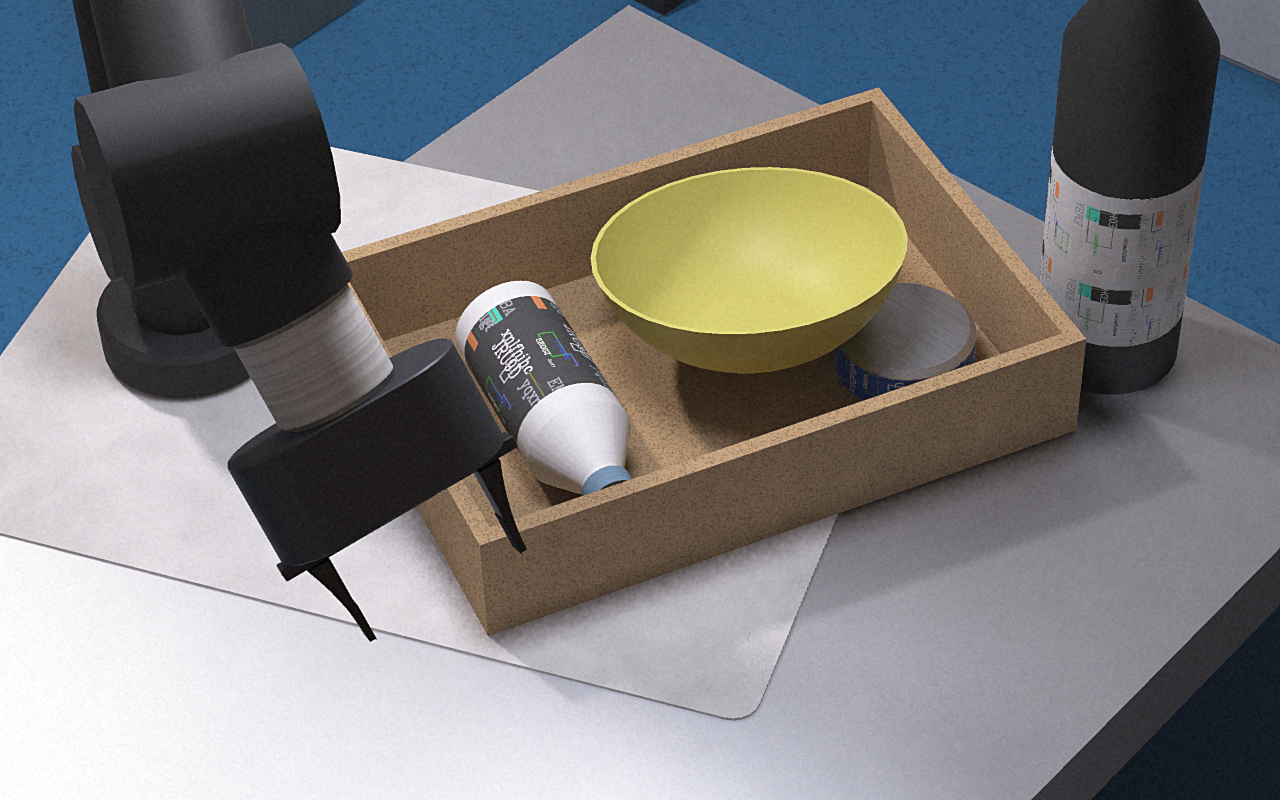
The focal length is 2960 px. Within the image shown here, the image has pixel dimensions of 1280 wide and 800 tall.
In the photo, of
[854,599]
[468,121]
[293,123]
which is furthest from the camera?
[468,121]

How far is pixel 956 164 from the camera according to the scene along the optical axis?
3201 millimetres

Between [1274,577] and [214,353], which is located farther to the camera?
[214,353]

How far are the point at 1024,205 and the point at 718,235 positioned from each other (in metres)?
1.361

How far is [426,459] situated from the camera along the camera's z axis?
4.141ft

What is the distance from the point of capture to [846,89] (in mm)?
3298

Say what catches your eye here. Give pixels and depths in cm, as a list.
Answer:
- can (907, 342): 177.4 cm
- bowl (750, 266): 183.8 cm

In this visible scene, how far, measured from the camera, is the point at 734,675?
1.640m

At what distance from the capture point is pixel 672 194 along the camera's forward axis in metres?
1.832

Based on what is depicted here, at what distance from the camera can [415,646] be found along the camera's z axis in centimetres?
166.3

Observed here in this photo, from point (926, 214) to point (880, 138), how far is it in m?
0.065

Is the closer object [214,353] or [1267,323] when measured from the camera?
[214,353]

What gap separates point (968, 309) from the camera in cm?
184.0

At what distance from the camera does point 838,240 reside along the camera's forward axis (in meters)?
1.821

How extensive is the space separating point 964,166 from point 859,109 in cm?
133.7

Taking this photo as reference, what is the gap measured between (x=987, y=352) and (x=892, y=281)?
0.390 feet

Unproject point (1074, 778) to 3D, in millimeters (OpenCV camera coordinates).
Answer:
(194, 169, 1323)

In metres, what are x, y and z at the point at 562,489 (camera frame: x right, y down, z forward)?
(-0.046, 0.053, 1.741)
